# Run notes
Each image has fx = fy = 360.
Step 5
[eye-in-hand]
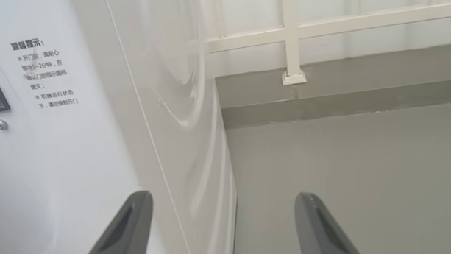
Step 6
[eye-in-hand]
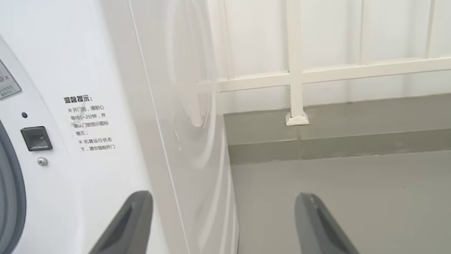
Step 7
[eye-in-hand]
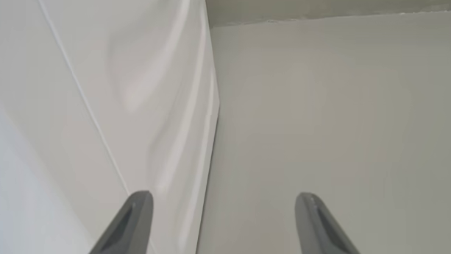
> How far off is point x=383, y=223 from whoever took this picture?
43.0 cm.
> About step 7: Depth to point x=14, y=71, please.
13.6 cm.
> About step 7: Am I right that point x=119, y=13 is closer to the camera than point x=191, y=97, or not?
Yes.
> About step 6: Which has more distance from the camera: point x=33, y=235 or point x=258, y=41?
Point x=258, y=41.
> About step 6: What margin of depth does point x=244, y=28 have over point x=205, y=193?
65.9 cm.
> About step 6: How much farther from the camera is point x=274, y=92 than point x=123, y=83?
98.9 cm.
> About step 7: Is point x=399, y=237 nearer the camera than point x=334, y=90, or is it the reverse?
Point x=399, y=237.
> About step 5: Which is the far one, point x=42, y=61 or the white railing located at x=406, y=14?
The white railing located at x=406, y=14.
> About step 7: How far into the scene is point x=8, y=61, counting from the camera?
13.4 cm.
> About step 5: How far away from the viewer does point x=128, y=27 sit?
28.4 cm.
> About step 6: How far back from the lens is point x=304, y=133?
112.7 cm.
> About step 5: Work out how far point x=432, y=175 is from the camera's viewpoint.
75.7 cm.
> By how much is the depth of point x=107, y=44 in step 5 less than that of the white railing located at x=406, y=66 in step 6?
85.6 cm.
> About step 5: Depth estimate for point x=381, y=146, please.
88.8 cm.
